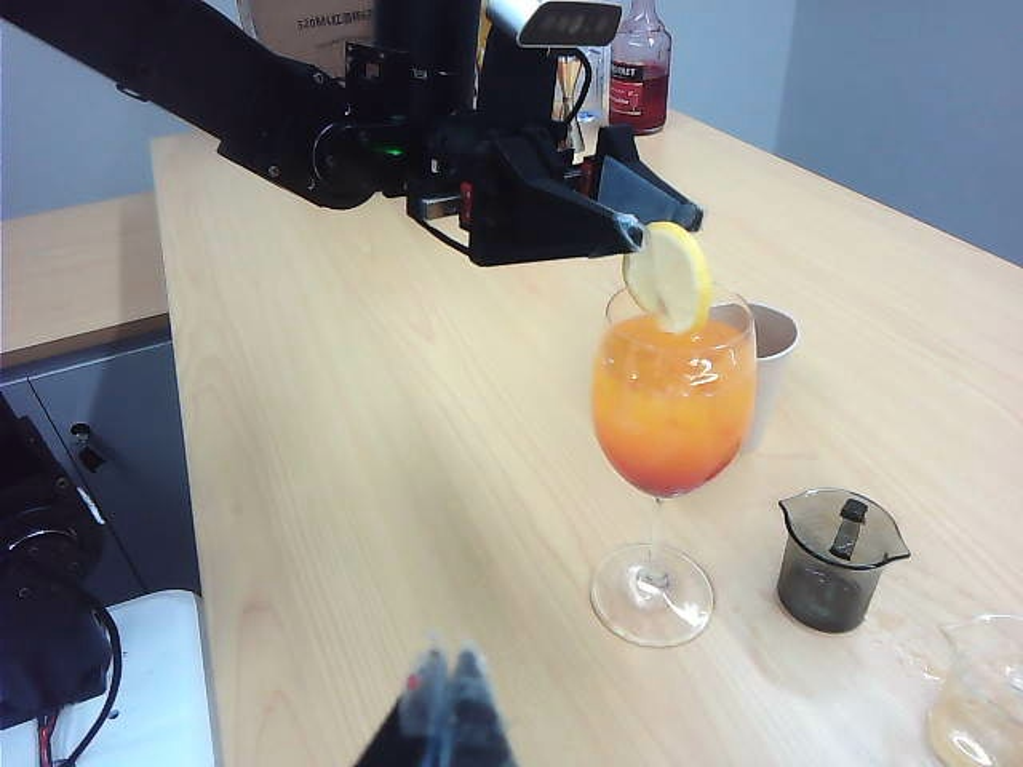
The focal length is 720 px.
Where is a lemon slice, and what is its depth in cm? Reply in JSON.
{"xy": [665, 272], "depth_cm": 34.2}
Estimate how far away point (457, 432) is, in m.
0.575
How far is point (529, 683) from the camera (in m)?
0.401
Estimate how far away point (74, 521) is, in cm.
35.5
